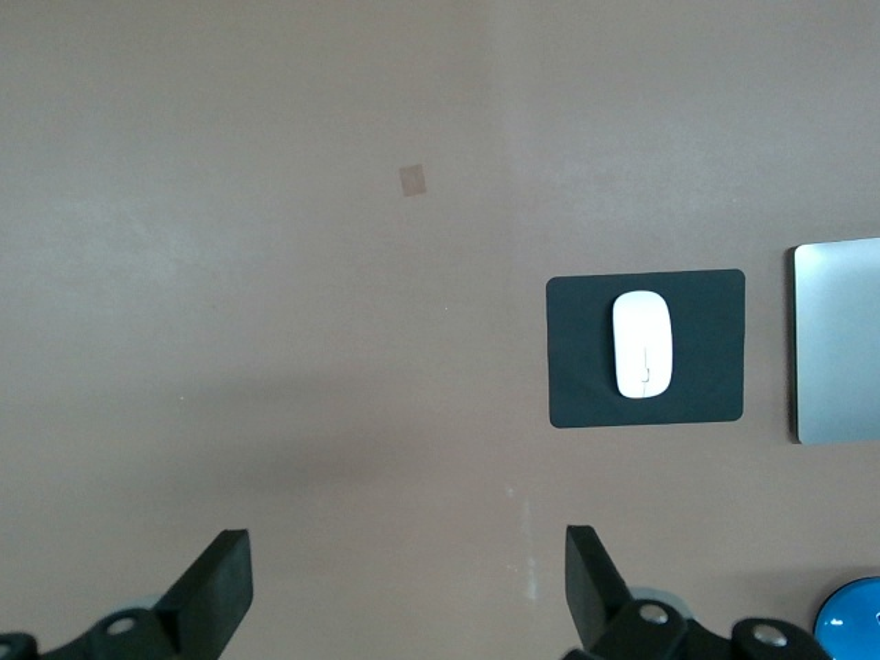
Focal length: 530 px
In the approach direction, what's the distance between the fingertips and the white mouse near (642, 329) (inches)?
About 15.2 in.
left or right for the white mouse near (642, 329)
Right.
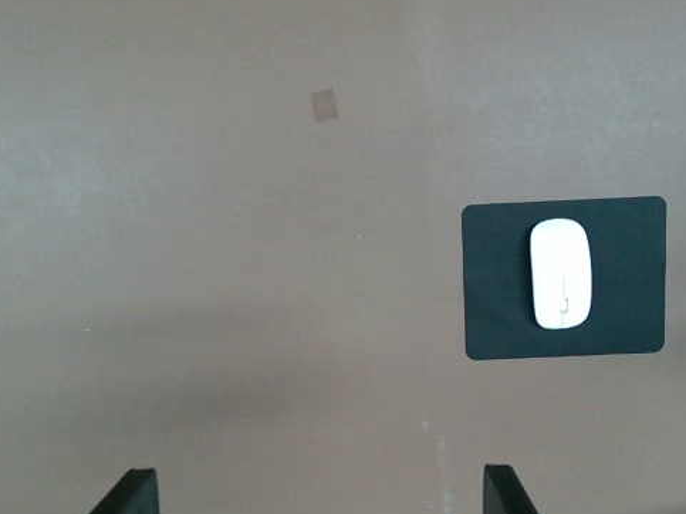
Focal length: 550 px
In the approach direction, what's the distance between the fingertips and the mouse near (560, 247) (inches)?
About 15.3 in.
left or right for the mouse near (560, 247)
Right.
